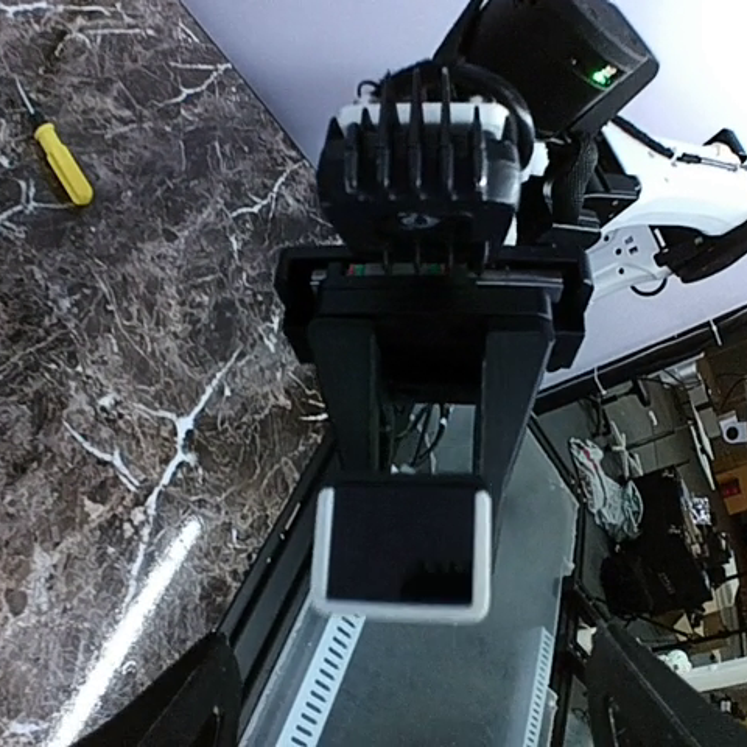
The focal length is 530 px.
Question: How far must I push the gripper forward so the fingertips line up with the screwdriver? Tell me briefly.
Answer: Looks like 13.0 inches.

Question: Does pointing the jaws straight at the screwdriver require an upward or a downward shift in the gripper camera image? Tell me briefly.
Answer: Needs to go up.

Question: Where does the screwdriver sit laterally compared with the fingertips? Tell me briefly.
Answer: I'd say 11.2 inches left.

